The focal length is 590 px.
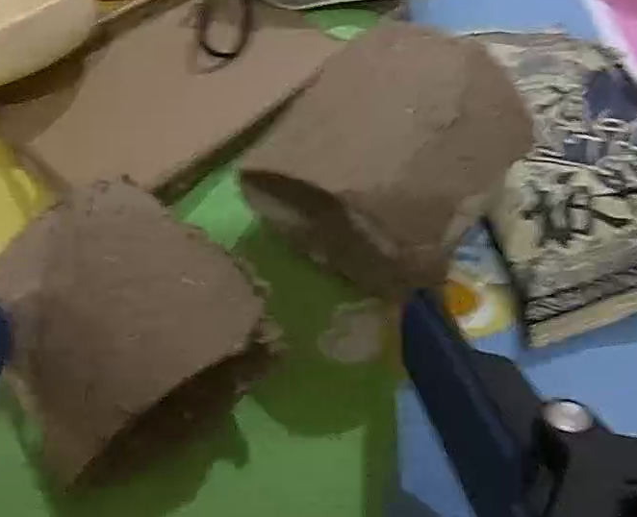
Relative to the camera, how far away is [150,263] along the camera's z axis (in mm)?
104

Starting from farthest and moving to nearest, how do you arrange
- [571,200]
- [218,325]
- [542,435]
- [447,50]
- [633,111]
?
[633,111] → [571,200] → [447,50] → [218,325] → [542,435]

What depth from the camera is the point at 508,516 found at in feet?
0.246

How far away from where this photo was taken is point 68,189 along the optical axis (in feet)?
0.461

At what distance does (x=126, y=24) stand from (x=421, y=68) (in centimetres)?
11.7

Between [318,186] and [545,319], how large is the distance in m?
0.069

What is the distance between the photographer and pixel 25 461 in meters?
0.111

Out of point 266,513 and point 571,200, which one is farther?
point 571,200

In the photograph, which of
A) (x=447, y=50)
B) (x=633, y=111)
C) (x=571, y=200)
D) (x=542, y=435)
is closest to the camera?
(x=542, y=435)

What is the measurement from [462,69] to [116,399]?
9.9cm

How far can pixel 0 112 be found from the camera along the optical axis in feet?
0.514

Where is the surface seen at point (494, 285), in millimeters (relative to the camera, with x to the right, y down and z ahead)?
(47, 9, 154)

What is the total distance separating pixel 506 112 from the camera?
13.2 cm

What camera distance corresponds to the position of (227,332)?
10.3cm

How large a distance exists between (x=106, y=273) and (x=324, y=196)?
0.149ft

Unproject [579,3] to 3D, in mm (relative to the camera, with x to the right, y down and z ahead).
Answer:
(133, -114, 250)

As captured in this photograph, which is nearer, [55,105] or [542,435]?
[542,435]

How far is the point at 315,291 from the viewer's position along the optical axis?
14.6 cm

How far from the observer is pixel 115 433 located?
0.096 m

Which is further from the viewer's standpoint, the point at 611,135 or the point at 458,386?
the point at 611,135

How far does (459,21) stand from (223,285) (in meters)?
0.168

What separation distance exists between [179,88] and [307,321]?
8.5cm

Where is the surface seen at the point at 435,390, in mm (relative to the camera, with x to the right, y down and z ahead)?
(21, 24, 102)
